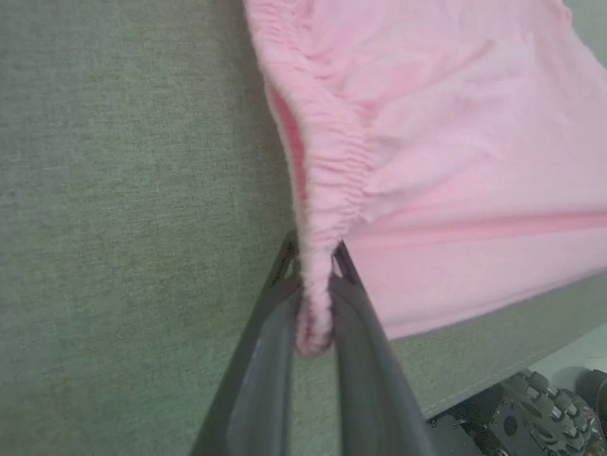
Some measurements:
depth of point <435, 130> relative to point <164, 428>, how much more
(A) 3.4 cm
(B) 1.7 cm
A
What's the range from the camera to point <91, 25>?
(A) 12.2 cm
(B) 7.9 cm
(C) 18.6 cm
(D) 28.4 cm
A
Give the 3D distance separating point <481, 289> and point <138, 23>.
(A) 21.2 cm
(B) 30.0 cm
A
Where along the depth axis is point <481, 289>, counting from the camera?
(A) 17.1 cm
(B) 4.2 cm
(C) 8.5 cm
A
Range to point <53, 144>?
(A) 11.3 cm
(B) 21.2 cm
(C) 40.0 cm
A
